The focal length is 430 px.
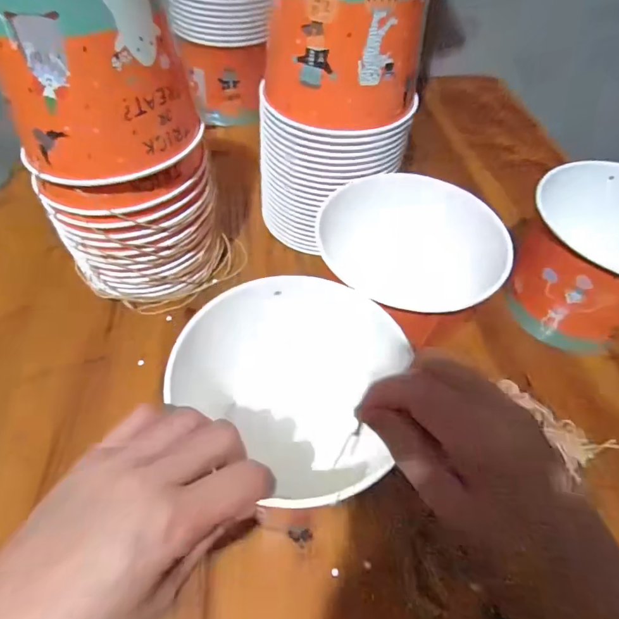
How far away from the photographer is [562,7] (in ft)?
2.402

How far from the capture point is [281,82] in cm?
39.9

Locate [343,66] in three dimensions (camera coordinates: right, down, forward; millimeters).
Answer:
(29, -209, 360)

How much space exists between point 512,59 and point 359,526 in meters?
0.884

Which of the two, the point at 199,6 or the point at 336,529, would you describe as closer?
the point at 336,529

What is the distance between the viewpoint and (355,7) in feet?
1.084

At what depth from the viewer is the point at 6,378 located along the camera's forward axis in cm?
41.9

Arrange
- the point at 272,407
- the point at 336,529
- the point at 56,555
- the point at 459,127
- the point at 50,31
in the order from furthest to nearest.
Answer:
1. the point at 459,127
2. the point at 272,407
3. the point at 336,529
4. the point at 50,31
5. the point at 56,555

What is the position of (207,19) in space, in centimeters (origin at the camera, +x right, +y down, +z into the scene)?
(-14.5, -41.4, 58.4)

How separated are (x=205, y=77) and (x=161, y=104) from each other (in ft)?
1.166

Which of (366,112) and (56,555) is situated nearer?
(56,555)

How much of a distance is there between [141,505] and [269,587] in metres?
0.203

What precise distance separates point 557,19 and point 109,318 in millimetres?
885

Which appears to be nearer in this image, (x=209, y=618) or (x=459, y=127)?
(x=209, y=618)

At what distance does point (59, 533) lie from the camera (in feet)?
0.609

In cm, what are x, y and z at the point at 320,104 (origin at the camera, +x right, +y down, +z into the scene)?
(1.0, -19.1, 39.1)

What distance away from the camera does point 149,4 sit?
0.992 feet

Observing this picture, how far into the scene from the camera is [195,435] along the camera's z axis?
221 millimetres

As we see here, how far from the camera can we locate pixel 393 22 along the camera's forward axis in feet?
1.134

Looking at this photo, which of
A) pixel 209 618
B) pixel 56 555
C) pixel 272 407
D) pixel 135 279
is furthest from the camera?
pixel 135 279

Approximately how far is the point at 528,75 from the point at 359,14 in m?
0.667

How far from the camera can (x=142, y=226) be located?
0.402m

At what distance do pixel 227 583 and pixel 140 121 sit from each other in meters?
0.365
